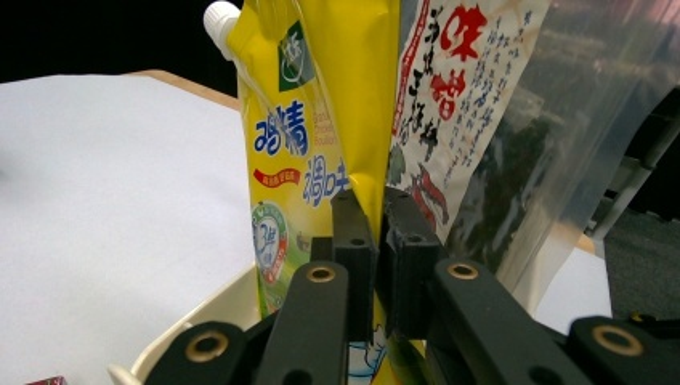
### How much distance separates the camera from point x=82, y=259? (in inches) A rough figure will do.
10 inches.

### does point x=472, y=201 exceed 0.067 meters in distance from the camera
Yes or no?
Yes.

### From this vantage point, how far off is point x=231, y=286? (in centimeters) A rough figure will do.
20 centimeters.

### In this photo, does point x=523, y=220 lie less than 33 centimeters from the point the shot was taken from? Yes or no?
Yes.

